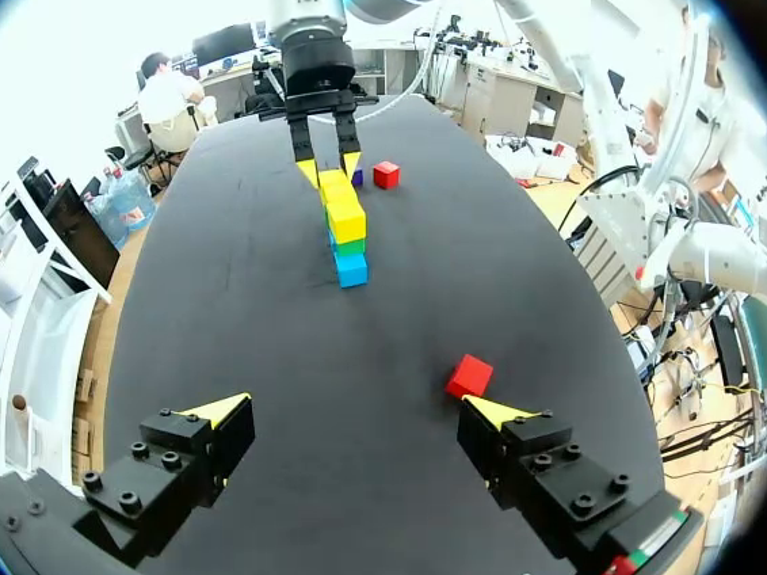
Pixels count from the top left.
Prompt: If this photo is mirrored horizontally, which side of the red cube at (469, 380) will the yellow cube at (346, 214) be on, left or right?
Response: right

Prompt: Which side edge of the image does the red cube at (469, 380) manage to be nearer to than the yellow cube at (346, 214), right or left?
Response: right

